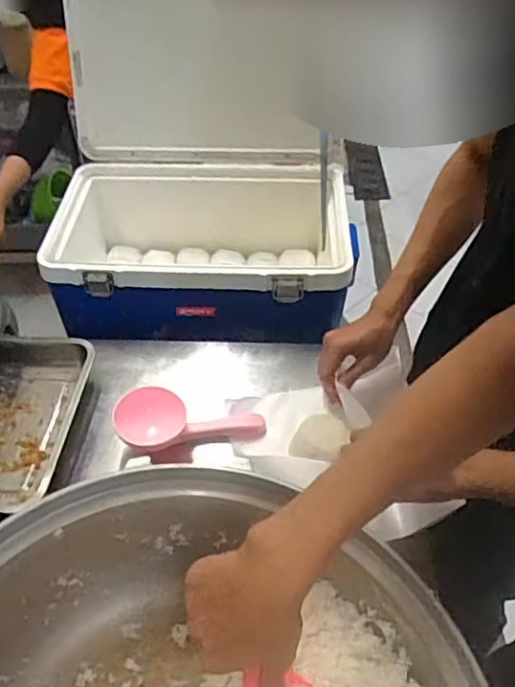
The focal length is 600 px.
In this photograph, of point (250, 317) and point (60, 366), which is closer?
point (60, 366)

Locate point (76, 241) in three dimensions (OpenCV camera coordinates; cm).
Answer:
(-37.1, -20.8, 120.6)

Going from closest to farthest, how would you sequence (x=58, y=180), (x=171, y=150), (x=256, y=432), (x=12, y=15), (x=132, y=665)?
(x=132, y=665), (x=256, y=432), (x=171, y=150), (x=12, y=15), (x=58, y=180)

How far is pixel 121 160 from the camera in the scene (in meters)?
1.13

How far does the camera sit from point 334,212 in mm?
1203

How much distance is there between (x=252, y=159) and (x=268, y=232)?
20.6 centimetres

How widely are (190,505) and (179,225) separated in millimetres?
812

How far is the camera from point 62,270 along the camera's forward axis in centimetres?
93.2

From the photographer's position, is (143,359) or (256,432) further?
(143,359)

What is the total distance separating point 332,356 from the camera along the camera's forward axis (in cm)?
82.1

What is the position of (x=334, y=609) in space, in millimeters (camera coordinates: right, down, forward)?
(73, 253, 570)

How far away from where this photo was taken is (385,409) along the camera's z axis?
873 millimetres

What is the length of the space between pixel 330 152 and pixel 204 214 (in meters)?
0.28

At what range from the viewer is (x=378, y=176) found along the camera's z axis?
2468mm

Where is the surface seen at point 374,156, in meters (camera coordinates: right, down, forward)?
(0.453, -0.728, 2.372)

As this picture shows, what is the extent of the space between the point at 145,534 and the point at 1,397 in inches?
15.54

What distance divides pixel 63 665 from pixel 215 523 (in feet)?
0.73

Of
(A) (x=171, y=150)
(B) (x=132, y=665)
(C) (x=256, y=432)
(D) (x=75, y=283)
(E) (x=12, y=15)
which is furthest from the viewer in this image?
(E) (x=12, y=15)

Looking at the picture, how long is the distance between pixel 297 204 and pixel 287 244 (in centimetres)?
14.0

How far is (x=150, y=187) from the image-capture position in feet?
3.82

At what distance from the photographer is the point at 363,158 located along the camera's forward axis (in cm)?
237.0

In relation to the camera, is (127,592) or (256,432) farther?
(256,432)

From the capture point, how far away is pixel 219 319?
1.01m
